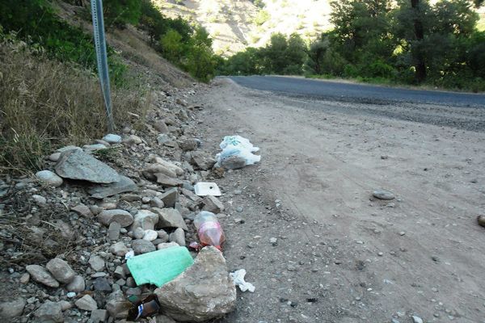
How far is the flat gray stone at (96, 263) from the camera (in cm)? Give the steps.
Edge pixels: (88, 263), (105, 263)
Physical size ≈ 10.9 cm
Size in the image = 105 - 88 = 17 px
Focal length ≈ 340 px
Distance from the camera = focal length · physical size / size in the image = 340 · 10.9 / 17 = 218.0 cm
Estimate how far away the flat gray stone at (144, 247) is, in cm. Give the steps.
Edge pixels: (132, 248), (153, 244)
Physical size ≈ 15.7 cm
Size in the image = √((153 - 132)² + (248 - 244)²) = 21 px
Distance from the camera = focal length · physical size / size in the image = 340 · 15.7 / 21 = 254.2 cm
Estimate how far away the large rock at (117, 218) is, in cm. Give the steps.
Edge pixels: (97, 215), (133, 219)
Physical size ≈ 27.5 cm
Size in the image = √((133 - 97)² + (219 - 215)²) = 36 px
Distance from the camera = focal length · physical size / size in the image = 340 · 27.5 / 36 = 259.7 cm
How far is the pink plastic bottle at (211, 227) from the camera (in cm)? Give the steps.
Edge pixels: (206, 211), (218, 249)
Physical size ≈ 31.6 cm
Size in the image = √((218 - 206)² + (249 - 211)²) = 40 px
Distance from the camera = focal length · physical size / size in the image = 340 · 31.6 / 40 = 268.6 cm
